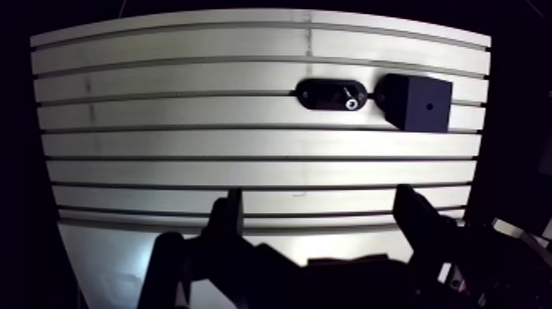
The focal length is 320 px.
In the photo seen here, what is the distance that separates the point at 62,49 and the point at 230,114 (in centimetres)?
30.6

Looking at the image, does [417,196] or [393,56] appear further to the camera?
[393,56]

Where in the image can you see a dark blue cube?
(418,103)

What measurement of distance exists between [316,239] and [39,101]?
1.779ft

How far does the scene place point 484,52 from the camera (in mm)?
425

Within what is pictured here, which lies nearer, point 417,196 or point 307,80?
point 417,196

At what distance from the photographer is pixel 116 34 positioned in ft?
1.382

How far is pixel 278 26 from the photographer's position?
0.424 meters

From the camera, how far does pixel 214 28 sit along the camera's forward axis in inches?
16.67

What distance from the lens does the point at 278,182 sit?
1.628ft

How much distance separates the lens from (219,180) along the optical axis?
1.620ft

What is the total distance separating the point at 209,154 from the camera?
1.574 ft

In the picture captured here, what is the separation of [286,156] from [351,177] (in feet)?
0.371

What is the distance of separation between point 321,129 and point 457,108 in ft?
0.808

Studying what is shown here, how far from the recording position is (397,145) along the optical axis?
478mm

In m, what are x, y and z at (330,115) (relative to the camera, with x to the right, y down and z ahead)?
(0.099, -0.063, 0.462)

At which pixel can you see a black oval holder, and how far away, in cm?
(332,94), 43.5 cm

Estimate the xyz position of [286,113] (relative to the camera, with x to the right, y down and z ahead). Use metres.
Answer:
(0.033, -0.065, 0.462)

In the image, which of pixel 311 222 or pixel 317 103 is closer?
pixel 317 103
